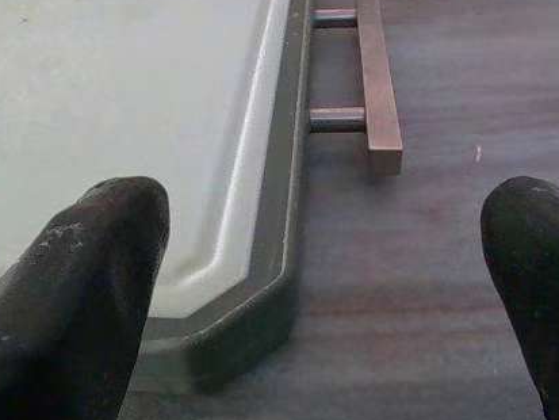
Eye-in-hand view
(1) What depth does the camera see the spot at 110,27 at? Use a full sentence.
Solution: The spot at 110,27 lies at roughly 23.8 cm from the camera.
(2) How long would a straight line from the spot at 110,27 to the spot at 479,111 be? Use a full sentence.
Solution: distance from the spot at 110,27 to the spot at 479,111 is roughly 16.0 cm
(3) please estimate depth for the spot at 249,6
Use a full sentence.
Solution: Along the camera's viewing axis, the spot at 249,6 is 25.1 cm out.
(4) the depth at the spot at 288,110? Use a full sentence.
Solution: From the viewpoint of this photo, the spot at 288,110 is 18.3 cm away.
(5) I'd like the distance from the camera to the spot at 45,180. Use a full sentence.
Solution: The spot at 45,180 sits 16.0 cm from the camera.
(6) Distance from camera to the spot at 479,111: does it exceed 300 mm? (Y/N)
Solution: N
